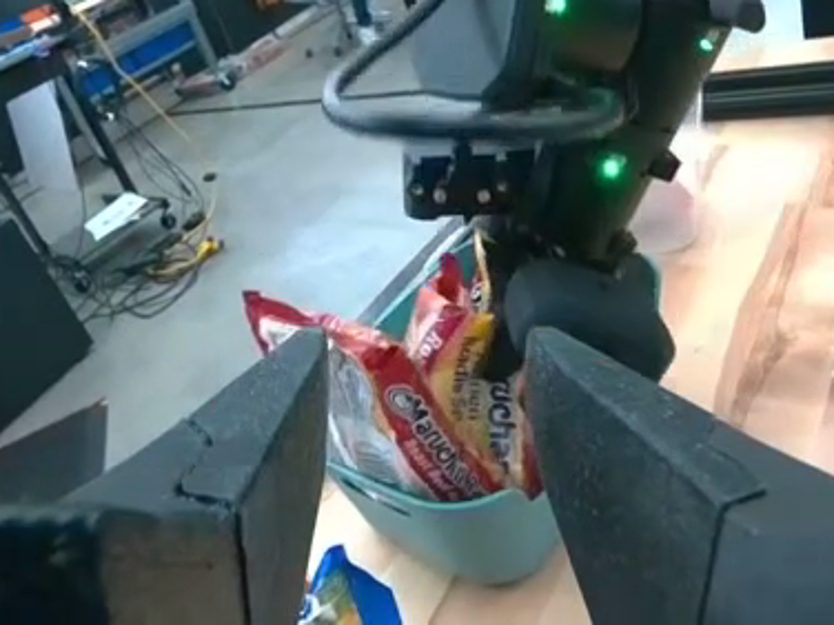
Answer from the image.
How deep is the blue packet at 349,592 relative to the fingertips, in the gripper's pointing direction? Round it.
Approx. 9 centimeters.
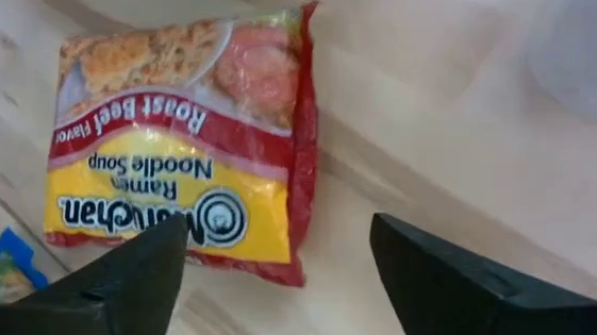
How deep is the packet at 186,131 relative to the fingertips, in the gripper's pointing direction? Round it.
Approx. 4 centimeters.
